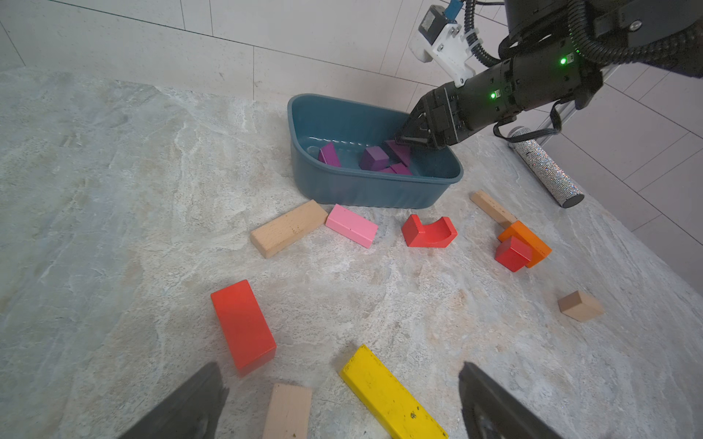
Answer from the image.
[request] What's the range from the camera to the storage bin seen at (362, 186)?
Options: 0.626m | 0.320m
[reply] 0.320m
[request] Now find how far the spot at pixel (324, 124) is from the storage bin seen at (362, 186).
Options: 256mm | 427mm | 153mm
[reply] 153mm
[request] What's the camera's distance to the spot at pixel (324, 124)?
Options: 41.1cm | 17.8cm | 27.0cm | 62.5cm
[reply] 41.1cm
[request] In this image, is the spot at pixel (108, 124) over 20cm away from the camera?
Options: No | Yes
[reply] Yes
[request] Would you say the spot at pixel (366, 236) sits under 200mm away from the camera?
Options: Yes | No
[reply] No
